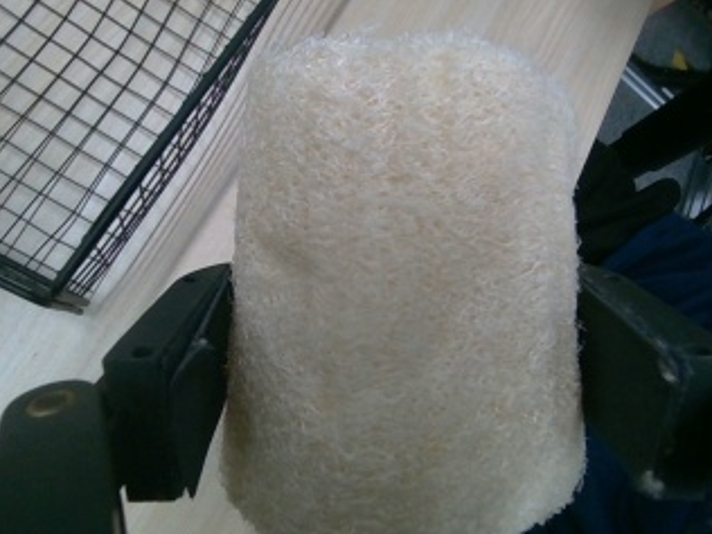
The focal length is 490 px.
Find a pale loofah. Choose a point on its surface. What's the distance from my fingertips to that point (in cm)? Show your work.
Where the fingertips would meet: at (393, 291), depth ≈ 11.2 cm
Pale loofah: at (404, 411), depth ≈ 7.3 cm
Forward = object depth - fingertip depth = 7.3 - 11.2 = -3.9 cm
Right of the fingertips ≈ -0.2 cm
Down from the fingertips ≈ 1.6 cm
Distance = √(forward² + right² + down²) = √((-3.9)² + (-0.2)² + 1.6²) = 4.2 cm
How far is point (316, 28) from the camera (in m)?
0.271
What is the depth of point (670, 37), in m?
1.477
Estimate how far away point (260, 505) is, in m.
0.080
